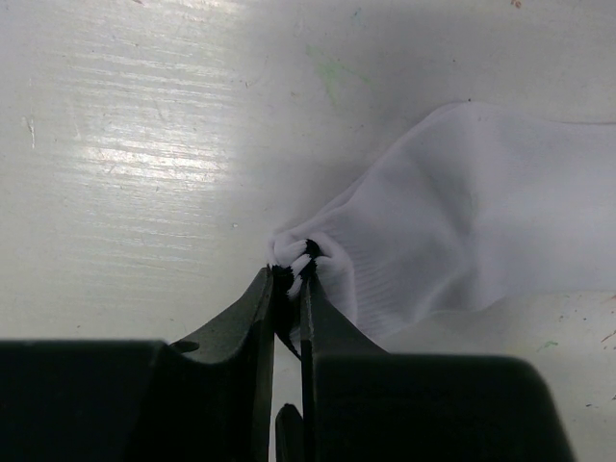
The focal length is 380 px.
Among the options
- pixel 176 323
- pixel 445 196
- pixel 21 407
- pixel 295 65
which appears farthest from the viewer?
pixel 176 323

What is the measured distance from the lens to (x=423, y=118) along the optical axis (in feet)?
0.451

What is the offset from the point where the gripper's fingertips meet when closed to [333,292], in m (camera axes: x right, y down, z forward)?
(0.018, 0.009, 0.019)

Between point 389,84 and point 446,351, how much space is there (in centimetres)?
13.7

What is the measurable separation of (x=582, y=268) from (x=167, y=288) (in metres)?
0.189

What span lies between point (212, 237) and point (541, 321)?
166 mm

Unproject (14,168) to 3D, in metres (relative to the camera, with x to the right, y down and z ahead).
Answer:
(-0.108, -0.024, 0.138)

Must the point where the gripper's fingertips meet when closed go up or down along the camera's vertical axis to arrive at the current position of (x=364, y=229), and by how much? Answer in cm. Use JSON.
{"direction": "up", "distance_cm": 1.9}

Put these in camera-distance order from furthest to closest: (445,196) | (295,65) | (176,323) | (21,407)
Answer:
(176,323) > (445,196) > (295,65) > (21,407)

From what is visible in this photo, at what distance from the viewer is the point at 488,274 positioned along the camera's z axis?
0.170 meters

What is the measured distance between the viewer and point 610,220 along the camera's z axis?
16.1 centimetres

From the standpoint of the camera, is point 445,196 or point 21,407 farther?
point 445,196

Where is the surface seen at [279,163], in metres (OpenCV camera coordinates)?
(-0.010, -0.027, 0.142)

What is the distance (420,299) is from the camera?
17.3cm

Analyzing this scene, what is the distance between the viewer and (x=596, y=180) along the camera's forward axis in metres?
0.152

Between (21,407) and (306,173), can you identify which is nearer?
(21,407)

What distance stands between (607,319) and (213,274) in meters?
0.197

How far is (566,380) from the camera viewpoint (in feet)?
0.688

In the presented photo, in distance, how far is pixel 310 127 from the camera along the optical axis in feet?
0.449

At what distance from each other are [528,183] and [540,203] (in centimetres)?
1.2

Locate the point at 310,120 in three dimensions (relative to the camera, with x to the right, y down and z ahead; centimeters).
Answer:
(0.1, -4.1, 13.6)

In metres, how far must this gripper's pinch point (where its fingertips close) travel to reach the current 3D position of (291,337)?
0.024

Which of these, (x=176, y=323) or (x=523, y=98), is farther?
(x=176, y=323)

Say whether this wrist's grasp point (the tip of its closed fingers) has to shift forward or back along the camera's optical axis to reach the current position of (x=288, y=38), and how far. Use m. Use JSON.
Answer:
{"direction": "back", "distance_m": 0.026}

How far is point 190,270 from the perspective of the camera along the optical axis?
16.2 cm

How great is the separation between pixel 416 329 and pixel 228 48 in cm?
14.9

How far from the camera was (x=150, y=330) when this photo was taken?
17.7cm
